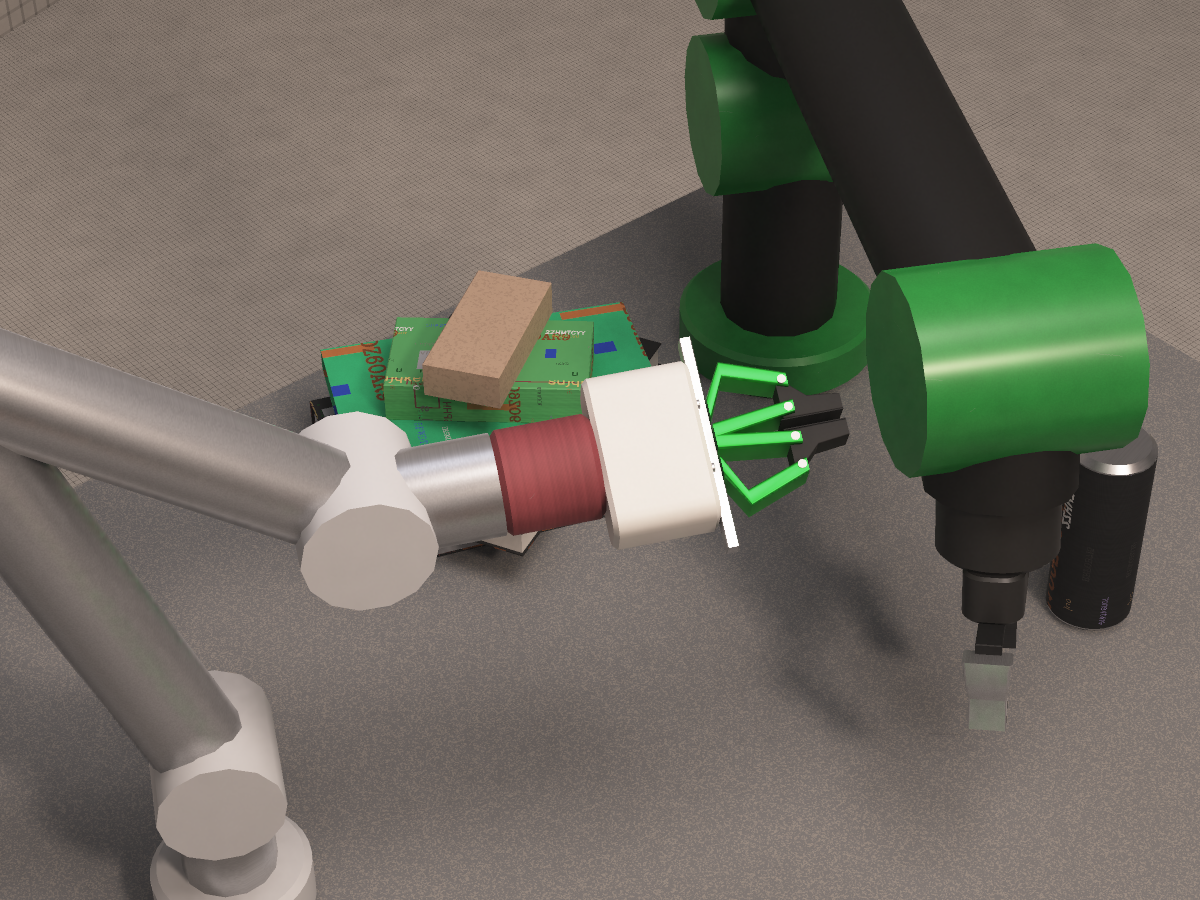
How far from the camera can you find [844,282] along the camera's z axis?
68.15 inches

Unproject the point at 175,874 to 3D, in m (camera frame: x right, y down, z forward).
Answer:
(-0.231, 0.231, 1.311)

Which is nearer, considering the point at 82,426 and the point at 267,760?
the point at 82,426

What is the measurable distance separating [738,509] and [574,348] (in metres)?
0.153

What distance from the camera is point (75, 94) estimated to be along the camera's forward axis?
3.747 meters

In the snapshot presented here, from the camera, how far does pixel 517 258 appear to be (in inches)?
133.48

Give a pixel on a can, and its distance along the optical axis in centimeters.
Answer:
(1103, 536), 144.6 centimeters

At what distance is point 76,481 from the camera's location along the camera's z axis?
3024 millimetres

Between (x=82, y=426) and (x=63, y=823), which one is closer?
(x=82, y=426)

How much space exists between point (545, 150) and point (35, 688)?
7.324 ft

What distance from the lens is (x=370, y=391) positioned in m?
1.585

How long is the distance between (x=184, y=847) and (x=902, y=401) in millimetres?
437

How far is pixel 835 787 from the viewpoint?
1.402 meters

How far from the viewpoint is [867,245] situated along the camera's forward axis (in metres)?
1.319

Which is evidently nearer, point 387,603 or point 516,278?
point 387,603

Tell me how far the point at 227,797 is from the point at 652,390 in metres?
0.303

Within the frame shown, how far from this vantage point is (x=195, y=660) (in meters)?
1.221

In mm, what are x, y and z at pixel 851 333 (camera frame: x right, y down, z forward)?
(176, -81, 1684)
